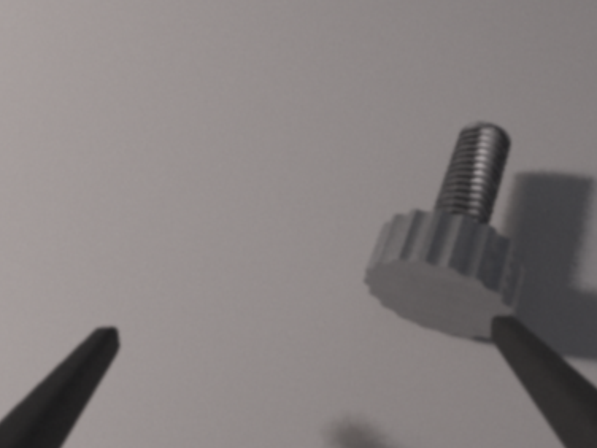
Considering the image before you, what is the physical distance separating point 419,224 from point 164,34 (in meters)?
0.170

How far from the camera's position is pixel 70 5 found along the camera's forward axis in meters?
0.275

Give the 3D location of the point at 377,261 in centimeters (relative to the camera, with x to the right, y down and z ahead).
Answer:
(1.9, 0.9, 13.7)

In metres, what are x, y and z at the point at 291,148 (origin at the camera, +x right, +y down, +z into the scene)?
(-0.003, -0.028, 0.203)

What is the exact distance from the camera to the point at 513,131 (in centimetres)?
19.3

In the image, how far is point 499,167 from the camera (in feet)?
0.515

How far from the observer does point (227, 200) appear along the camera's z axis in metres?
0.194

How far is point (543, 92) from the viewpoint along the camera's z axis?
200mm

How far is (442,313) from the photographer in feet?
0.480

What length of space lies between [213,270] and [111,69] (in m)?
0.118

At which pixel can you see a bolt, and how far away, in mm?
(453,251), 128 mm

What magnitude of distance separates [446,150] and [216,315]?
0.314ft

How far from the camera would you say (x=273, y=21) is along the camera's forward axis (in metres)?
0.245

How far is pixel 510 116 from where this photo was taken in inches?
7.73
